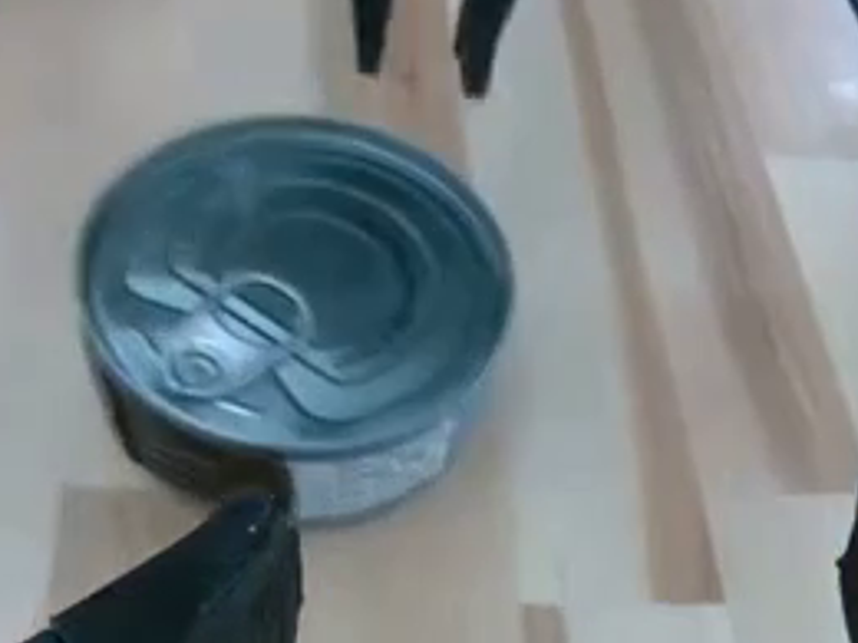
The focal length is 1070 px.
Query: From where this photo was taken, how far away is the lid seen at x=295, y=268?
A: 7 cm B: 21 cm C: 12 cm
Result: B: 21 cm
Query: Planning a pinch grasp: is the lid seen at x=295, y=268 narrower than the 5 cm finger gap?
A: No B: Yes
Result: A: No
